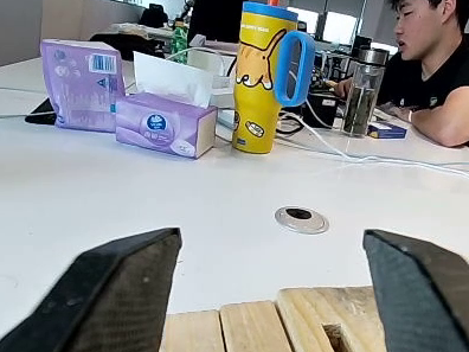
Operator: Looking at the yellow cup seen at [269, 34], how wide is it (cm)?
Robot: 11.3 centimeters.
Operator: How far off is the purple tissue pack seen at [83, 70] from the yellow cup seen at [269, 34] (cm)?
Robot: 25.8 centimeters.
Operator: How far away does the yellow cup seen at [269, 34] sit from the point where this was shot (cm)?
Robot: 49.7 centimeters.
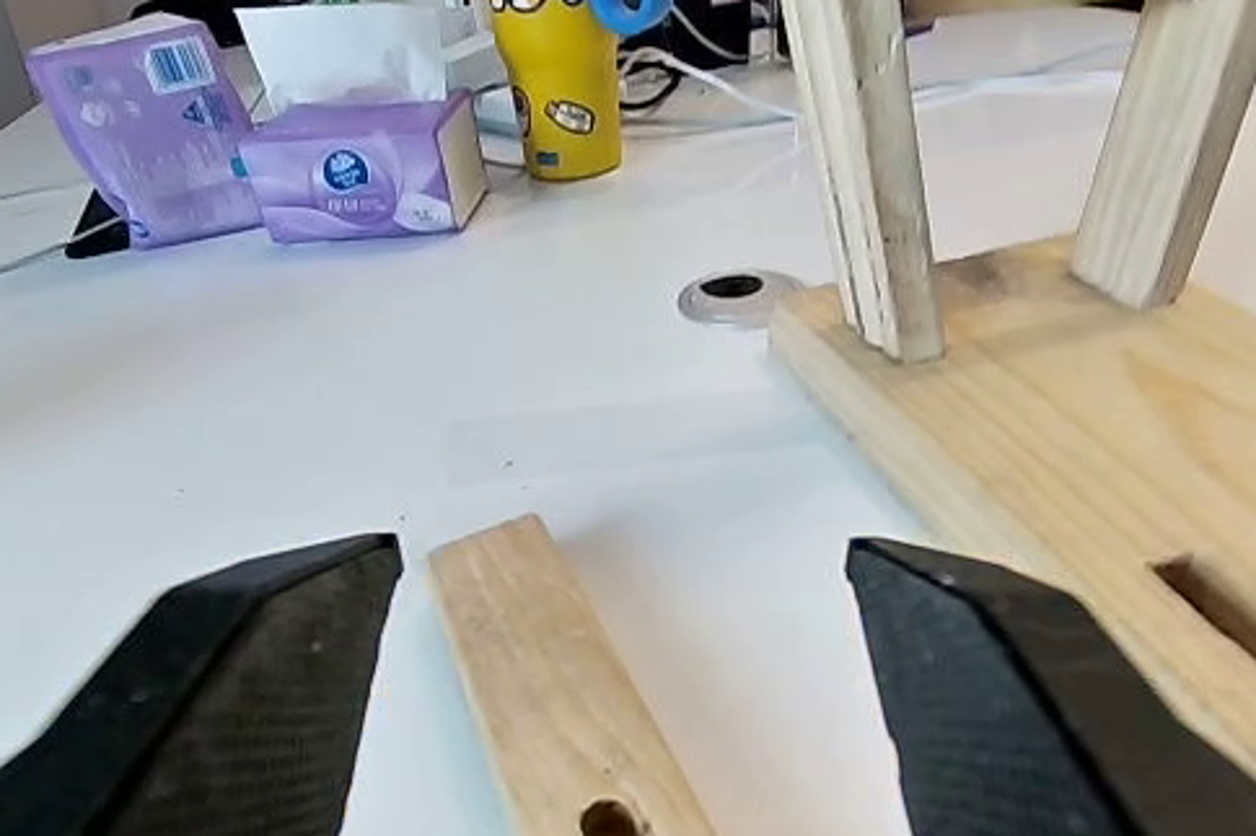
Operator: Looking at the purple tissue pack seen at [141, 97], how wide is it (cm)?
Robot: 9.7 centimeters.
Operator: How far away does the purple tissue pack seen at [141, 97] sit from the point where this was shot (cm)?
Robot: 44.6 centimeters.
